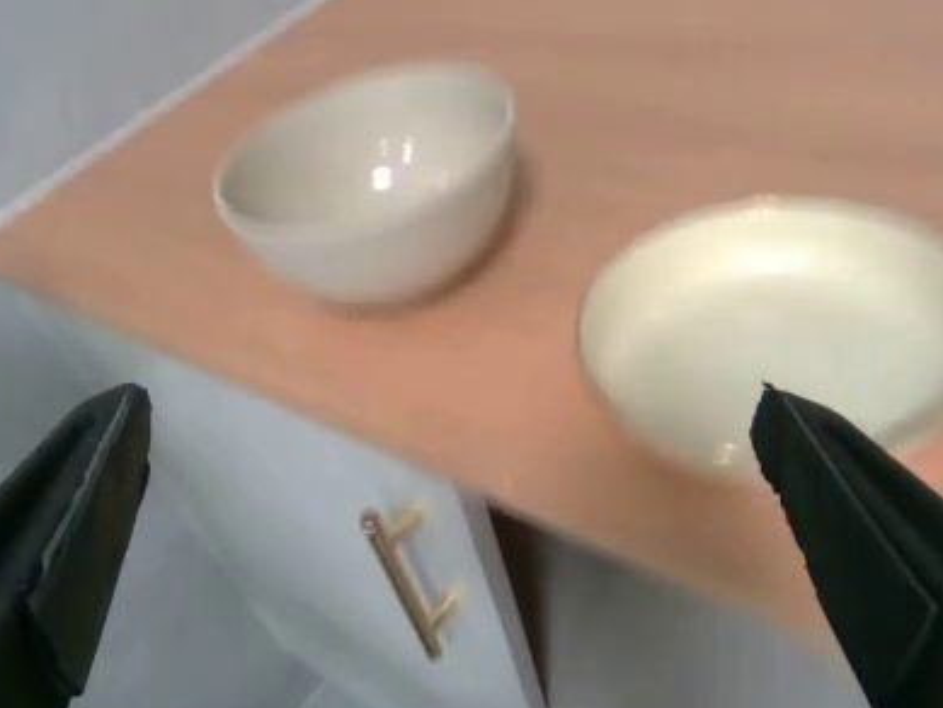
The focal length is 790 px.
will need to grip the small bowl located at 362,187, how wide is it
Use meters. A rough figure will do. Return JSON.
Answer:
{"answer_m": 0.14}
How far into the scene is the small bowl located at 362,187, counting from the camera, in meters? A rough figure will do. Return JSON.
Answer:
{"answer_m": 0.43}
